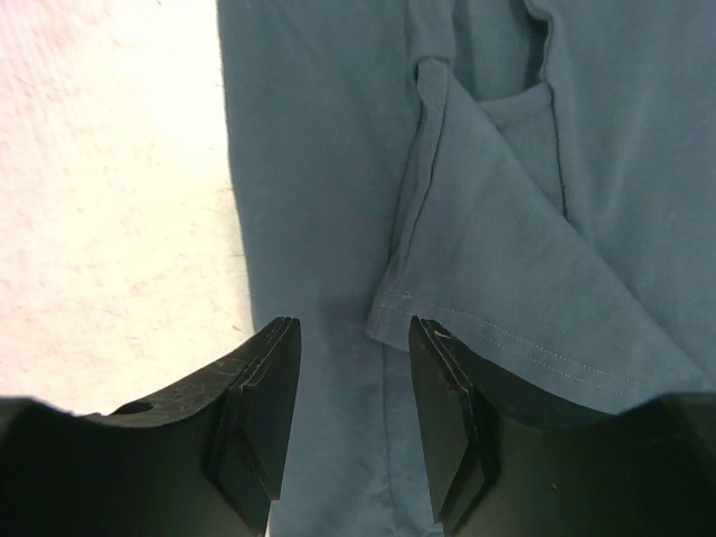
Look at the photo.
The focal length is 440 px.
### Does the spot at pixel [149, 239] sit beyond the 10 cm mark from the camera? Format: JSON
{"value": true}

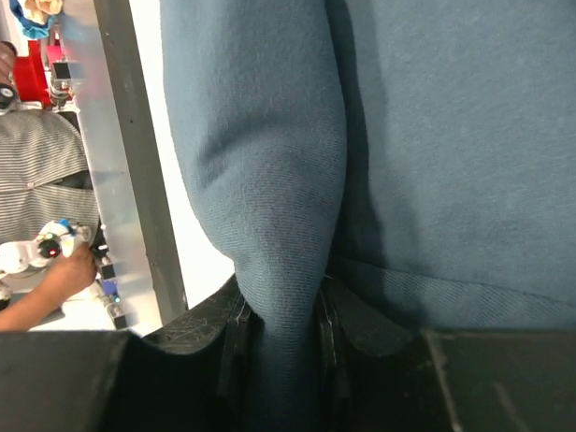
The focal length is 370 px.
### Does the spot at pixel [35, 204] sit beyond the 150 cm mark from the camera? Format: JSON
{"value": false}

